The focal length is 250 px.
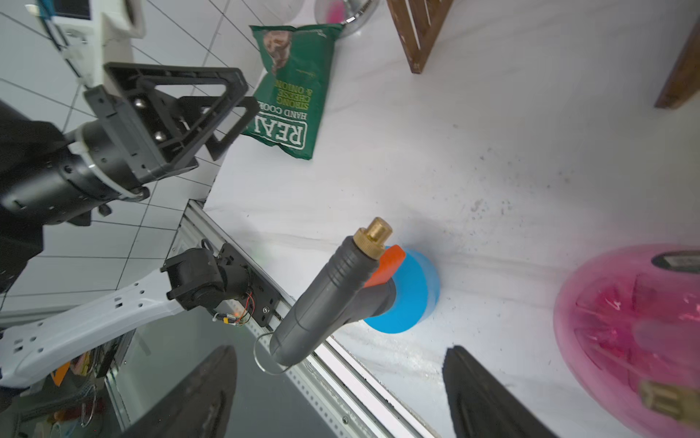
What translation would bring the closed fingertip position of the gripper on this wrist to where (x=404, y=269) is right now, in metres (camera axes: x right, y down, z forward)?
(0.071, 0.001, 0.174)

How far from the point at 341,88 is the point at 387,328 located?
0.413 metres

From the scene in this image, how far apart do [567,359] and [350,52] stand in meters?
0.547

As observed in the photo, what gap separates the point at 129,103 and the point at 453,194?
362 mm

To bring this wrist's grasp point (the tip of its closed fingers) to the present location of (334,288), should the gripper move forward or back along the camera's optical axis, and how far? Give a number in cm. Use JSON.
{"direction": "forward", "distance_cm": 4.9}

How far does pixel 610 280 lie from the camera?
25.9 centimetres

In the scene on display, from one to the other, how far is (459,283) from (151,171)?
14.00 inches

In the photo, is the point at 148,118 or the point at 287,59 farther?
the point at 287,59

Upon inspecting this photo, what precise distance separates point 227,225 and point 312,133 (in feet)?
0.960

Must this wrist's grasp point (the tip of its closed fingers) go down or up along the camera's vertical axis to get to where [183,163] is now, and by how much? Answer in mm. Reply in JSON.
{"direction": "up", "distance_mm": 92}

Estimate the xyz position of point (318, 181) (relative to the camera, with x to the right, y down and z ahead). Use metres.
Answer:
(-0.041, -0.067, 0.471)

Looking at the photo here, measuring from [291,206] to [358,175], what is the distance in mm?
154

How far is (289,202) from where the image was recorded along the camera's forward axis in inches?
19.65

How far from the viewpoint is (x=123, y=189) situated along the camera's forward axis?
0.211m

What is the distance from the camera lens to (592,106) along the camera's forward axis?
290mm

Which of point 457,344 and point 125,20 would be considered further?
point 457,344

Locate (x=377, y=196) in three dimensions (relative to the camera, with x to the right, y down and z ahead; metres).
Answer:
(0.063, -0.036, 0.406)

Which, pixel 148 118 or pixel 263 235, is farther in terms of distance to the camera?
pixel 263 235

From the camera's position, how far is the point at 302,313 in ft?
0.498

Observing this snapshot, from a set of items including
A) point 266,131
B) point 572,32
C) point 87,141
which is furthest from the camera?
point 266,131

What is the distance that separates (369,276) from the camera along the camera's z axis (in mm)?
147

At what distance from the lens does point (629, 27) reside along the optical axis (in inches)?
11.25

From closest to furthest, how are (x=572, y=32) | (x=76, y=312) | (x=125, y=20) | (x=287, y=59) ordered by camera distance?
(x=125, y=20)
(x=572, y=32)
(x=76, y=312)
(x=287, y=59)

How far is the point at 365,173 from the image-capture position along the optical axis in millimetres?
424

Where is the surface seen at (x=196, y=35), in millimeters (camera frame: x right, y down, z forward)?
(-313, -375, 535)

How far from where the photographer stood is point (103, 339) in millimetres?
363

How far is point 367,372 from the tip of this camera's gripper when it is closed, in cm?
32.3
